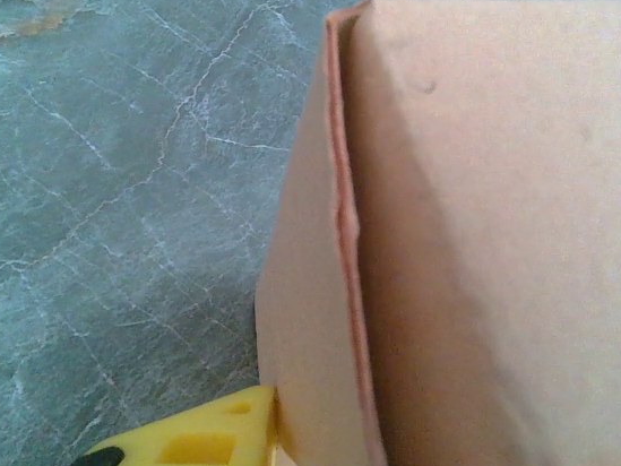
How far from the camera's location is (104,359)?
111 mm

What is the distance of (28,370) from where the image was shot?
10.4 centimetres

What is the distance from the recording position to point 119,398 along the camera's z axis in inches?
4.33

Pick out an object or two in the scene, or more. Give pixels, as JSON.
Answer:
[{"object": "box", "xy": [467, 240]}]

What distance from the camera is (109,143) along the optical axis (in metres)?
0.122

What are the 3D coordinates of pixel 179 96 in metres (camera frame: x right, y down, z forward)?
(-0.040, -0.042, 0.134)

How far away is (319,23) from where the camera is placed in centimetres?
16.1

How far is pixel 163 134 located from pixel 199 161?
0.51 inches

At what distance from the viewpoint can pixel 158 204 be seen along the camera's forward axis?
0.124m

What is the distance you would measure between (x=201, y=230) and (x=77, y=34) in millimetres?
68

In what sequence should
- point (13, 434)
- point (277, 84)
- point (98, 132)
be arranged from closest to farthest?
point (13, 434) → point (98, 132) → point (277, 84)

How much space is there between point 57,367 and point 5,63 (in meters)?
0.082

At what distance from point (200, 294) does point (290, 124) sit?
0.062 m

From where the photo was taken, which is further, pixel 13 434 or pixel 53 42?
pixel 53 42

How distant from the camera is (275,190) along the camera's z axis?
0.140 meters

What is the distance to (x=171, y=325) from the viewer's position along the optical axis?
11.9cm

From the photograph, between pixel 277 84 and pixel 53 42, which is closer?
pixel 53 42

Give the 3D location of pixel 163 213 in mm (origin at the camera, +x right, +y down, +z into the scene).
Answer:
(-42, -6, 124)
